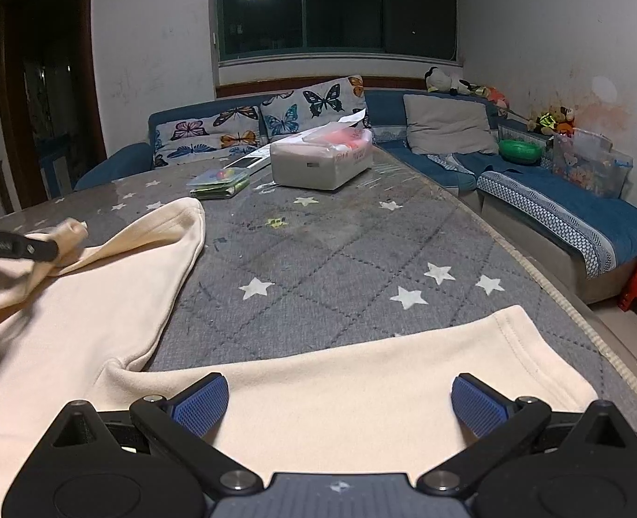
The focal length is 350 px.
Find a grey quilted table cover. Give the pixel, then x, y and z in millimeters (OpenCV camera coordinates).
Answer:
(339, 262), at (15, 2, 252)

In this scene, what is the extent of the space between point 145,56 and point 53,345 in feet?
7.153

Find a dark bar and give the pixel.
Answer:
[14, 248]

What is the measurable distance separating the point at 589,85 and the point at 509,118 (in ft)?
2.402

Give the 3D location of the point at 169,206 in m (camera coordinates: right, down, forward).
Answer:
(-0.130, -0.048, 0.281)

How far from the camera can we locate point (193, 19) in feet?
5.358

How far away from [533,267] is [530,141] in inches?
80.14

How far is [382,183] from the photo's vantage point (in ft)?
1.347

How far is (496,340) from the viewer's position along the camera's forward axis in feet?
0.532

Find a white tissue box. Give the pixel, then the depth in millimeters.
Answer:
[320,160], 373 millimeters

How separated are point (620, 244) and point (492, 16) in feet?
7.069

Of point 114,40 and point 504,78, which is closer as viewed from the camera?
point 114,40

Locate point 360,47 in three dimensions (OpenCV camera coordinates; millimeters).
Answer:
(317, -1789, 2512)

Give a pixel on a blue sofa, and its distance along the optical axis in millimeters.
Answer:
(548,196), 1242 millimeters

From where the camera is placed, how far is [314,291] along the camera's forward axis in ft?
0.731

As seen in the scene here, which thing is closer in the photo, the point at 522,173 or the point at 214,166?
the point at 214,166

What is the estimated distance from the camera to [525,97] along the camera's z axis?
1.932m

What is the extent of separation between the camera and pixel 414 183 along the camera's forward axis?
0.405 meters

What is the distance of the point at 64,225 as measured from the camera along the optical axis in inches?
9.88

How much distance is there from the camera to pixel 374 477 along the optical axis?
0.176 ft

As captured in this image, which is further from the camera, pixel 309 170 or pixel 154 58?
pixel 154 58
